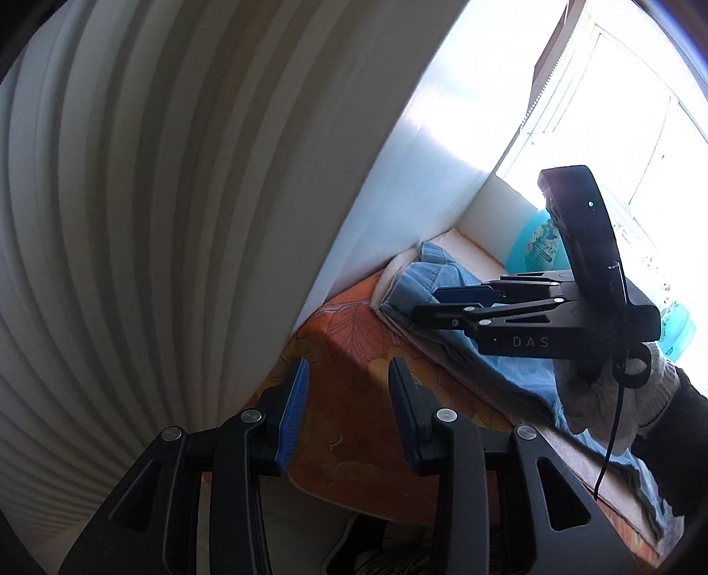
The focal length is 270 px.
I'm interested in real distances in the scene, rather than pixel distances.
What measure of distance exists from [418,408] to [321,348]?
142 mm

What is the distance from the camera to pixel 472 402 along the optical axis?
0.22 m

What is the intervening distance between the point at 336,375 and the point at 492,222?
2.242 feet

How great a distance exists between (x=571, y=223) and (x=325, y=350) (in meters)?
0.19

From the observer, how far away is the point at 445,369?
0.24 metres

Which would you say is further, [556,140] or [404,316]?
[556,140]

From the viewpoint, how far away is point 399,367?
106 mm

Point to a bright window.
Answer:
(619, 111)

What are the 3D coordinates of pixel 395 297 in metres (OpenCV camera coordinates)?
(0.043, 0.004, 0.255)

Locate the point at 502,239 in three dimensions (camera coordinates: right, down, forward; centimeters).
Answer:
(43.3, -15.3, 67.6)

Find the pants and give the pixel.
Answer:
[442, 283]

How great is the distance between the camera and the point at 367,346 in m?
0.22

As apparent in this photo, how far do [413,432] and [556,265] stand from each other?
0.73 meters

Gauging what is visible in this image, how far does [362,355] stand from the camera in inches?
8.30

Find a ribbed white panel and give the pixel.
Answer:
(132, 177)

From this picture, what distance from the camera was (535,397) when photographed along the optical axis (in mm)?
227

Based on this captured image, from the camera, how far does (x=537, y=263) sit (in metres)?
0.59

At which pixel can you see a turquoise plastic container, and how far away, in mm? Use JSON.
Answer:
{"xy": [537, 248], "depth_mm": 576}

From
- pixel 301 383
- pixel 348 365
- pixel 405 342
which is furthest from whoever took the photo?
pixel 405 342

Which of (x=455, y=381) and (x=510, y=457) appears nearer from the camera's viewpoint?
(x=510, y=457)

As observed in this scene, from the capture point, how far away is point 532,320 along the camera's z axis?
0.14 metres
